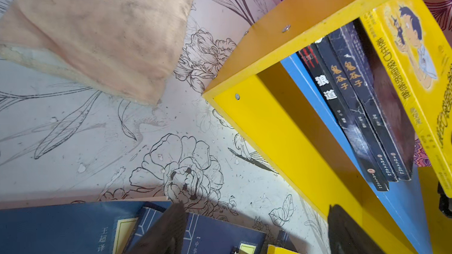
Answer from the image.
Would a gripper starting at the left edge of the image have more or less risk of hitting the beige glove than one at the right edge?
More
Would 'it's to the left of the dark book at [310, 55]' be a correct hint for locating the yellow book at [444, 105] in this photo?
No
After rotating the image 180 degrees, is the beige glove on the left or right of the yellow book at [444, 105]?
Right
